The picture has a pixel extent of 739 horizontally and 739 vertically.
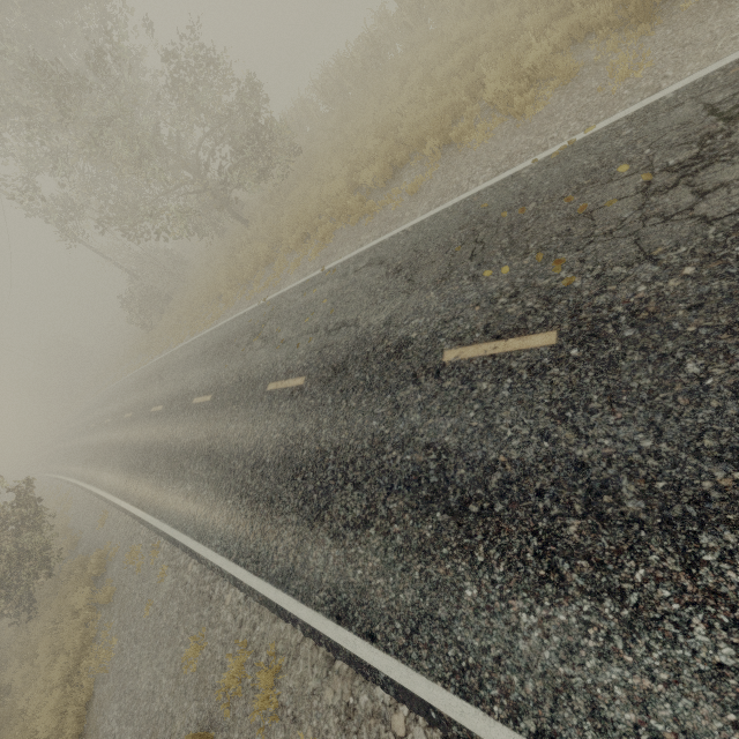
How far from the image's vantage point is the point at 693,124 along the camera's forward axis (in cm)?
425

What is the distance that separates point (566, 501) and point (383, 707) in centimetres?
284

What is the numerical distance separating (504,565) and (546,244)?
12.8ft

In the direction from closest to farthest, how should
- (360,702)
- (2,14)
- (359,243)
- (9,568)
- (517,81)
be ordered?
(360,702), (517,81), (359,243), (9,568), (2,14)

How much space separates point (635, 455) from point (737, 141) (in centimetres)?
348

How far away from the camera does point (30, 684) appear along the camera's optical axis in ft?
35.6

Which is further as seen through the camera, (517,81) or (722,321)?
(517,81)

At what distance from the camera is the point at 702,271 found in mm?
3398

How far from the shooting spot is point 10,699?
11164 millimetres

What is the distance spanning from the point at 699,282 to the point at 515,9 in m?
9.97

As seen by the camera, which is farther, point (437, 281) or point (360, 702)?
point (437, 281)

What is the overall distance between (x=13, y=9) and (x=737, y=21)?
64.6 ft

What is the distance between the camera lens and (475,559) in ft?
12.0

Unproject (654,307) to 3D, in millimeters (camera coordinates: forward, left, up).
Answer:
(3541, -2728, 592)

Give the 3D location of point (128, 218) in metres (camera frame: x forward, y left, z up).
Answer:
(17.16, 11.18, 7.00)

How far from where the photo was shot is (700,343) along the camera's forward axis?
10.3 feet

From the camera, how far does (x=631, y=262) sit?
393cm

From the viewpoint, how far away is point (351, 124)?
1500cm

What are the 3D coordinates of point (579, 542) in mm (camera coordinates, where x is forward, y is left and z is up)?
(3123, -1771, -1459)

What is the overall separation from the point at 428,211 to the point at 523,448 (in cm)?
563

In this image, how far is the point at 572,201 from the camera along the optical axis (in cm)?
495

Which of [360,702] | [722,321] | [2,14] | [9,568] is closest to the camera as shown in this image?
[722,321]

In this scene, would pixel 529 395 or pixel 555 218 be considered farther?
pixel 555 218
